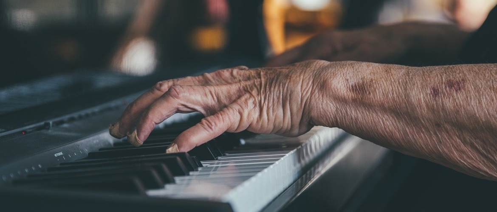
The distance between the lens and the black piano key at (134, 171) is 43 cm.
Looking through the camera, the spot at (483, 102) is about 48 cm away.
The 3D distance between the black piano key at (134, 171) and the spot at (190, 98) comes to 10 cm.
